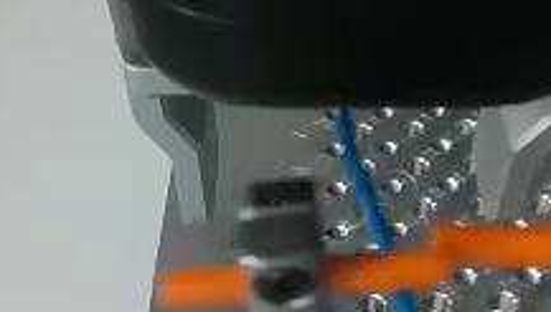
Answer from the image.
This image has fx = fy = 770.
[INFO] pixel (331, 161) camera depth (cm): 28.7
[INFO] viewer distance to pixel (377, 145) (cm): 29.1
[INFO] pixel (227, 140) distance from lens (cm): 30.0
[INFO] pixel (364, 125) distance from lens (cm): 29.9
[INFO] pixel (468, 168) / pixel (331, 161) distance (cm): 5.0
